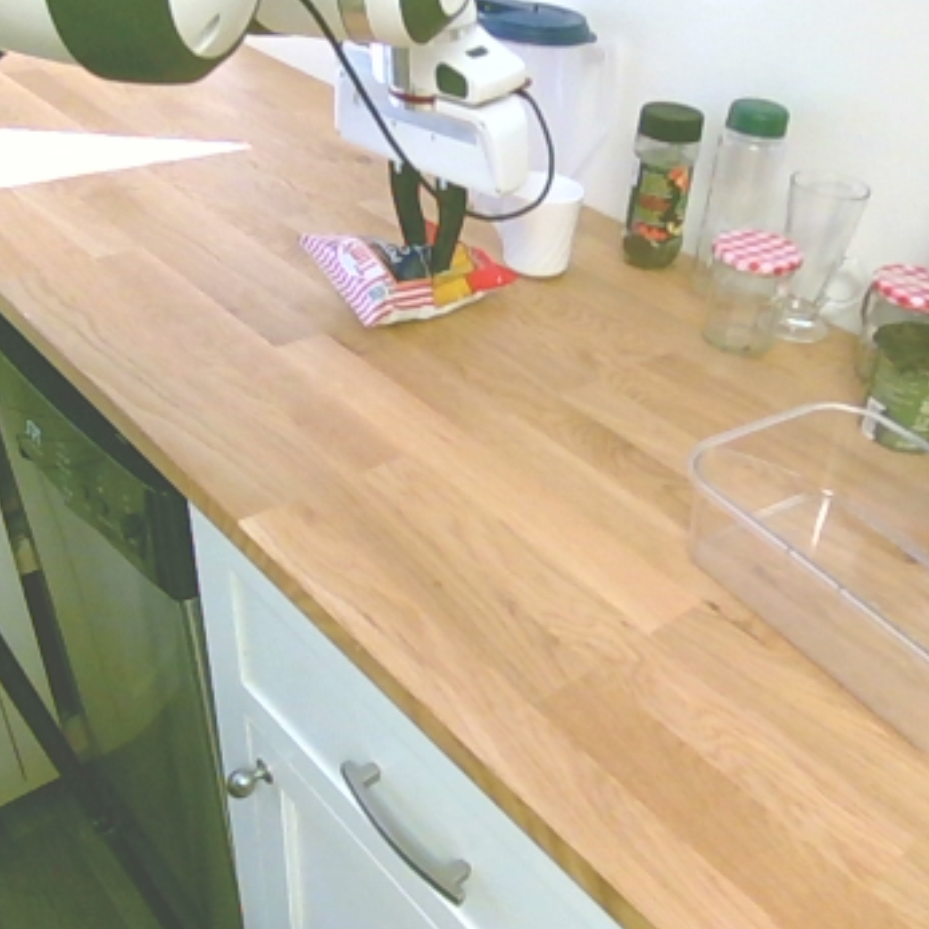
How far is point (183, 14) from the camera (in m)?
0.373
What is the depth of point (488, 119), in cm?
82.6
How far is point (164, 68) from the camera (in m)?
0.388
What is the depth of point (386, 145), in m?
0.921
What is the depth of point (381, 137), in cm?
92.0
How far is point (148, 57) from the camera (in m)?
0.380
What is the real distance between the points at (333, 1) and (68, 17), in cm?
40.1
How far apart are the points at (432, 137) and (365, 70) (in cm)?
8.5
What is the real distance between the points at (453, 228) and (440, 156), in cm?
7.1
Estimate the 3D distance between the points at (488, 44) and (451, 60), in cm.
4.7
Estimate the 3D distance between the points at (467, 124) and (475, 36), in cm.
6.8
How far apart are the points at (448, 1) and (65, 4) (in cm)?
43.4
